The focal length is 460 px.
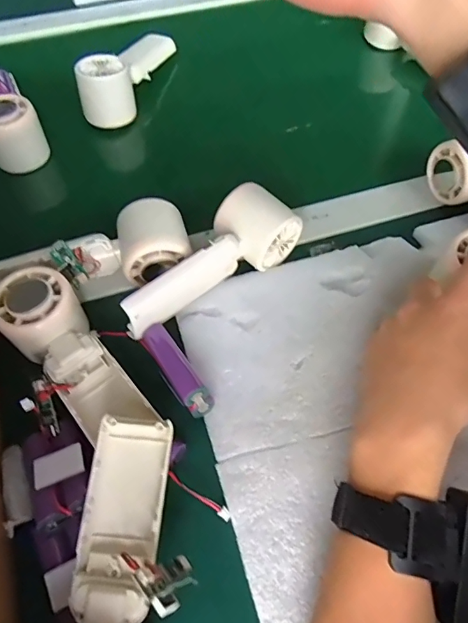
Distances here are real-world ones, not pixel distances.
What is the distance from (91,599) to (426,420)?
19.8 centimetres

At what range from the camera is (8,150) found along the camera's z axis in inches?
17.63

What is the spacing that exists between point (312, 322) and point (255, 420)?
9.1cm

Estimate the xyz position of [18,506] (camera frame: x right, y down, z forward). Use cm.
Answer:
(-13.0, 11.8, 27.6)

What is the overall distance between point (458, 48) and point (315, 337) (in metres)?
0.203

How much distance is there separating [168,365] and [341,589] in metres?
0.167

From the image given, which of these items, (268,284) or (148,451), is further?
(268,284)

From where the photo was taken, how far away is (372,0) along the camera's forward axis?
0.704 ft

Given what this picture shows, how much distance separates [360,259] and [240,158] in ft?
1.066

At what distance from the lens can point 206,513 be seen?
0.961ft

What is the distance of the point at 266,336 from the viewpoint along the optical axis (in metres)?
0.352

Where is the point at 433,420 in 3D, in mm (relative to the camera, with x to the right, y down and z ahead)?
(105, 58, 242)

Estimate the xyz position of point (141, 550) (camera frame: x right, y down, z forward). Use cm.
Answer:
(-5.2, 13.4, 25.8)

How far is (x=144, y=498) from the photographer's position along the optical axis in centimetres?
27.3

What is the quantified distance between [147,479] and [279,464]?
3.40 inches

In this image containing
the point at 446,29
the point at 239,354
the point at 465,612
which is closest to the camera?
the point at 446,29

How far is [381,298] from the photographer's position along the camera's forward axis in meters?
0.372

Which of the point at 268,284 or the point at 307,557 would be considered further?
the point at 268,284

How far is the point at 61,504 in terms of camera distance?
0.894 ft

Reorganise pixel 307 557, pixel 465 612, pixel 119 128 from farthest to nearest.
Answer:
pixel 119 128 → pixel 307 557 → pixel 465 612

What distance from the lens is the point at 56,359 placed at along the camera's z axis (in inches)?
12.58

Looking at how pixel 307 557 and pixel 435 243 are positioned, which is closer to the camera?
pixel 307 557

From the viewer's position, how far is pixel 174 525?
0.287m
